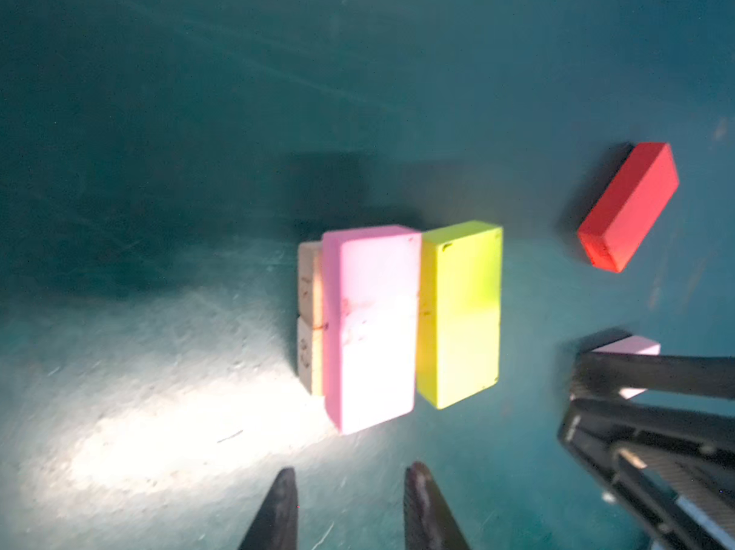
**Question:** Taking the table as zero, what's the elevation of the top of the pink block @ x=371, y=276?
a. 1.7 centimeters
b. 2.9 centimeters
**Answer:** b

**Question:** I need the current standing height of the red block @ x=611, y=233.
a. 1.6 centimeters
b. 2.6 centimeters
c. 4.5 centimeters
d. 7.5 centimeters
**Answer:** a

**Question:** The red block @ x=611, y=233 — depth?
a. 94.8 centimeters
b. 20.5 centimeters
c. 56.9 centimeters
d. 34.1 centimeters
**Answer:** b

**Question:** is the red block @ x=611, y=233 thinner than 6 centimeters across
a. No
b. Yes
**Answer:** b

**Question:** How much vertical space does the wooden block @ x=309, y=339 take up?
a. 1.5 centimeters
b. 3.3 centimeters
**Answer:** a

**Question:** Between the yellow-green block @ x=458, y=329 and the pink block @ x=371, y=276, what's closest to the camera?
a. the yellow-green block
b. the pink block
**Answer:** b

